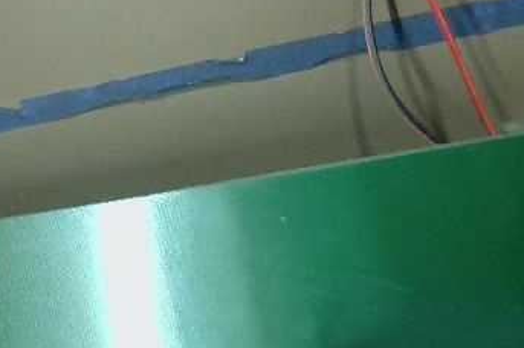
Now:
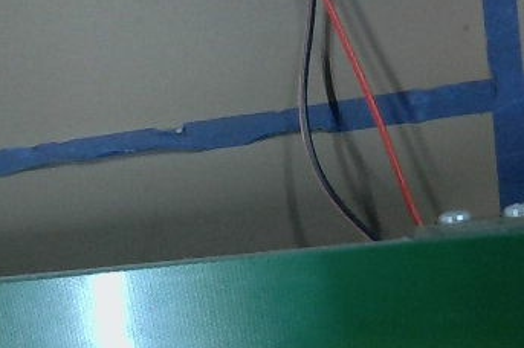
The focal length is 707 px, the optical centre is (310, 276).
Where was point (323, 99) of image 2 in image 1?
[386, 18]
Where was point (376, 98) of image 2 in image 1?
[442, 10]
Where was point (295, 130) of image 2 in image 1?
[359, 50]
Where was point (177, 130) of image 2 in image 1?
[240, 59]
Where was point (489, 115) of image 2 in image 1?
out of view
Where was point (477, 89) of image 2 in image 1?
out of view
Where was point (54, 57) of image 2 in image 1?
out of view
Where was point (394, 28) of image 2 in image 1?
out of view
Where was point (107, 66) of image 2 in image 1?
out of view
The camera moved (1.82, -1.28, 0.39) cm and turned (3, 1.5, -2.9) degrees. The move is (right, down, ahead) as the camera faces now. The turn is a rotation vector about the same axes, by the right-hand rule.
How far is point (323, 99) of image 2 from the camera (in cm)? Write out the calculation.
Match in image 1: (386, 18)
Lens distortion: small
Corrected for the turn = (386, 18) rotated by (-3, -1.5, 2.9) degrees = (378, 63)
Shift in x = 378 - 323 = 55 px
Pixels from centre = 378 - 310 = 68 px
Depth = (focal length × move right - pixels from centre × move ahead) / shift = (707 × 1.82 - 68 × 0.39) / 55 = (1286.74 - 26.52) / 55 = 1260.22 / 55 = 22.9 cm
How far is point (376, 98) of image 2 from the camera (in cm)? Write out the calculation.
Match in image 1: (442, 10)
Lens distortion: small
Corrected for the turn = (442, 10) rotated by (-3, -1.5, 2.9) degrees = (433, 59)
Shift in x = 433 - 376 = 57 px
Pixels from centre = 433 - 310 = 123 px
Depth = (focal length × move right - pixels from centre × move ahead) / shift = (707 × 1.82 - 123 × 0.39) / 57 = (1286.74 - 47.97) / 57 = 1238.77 / 57 = 21.7 cm
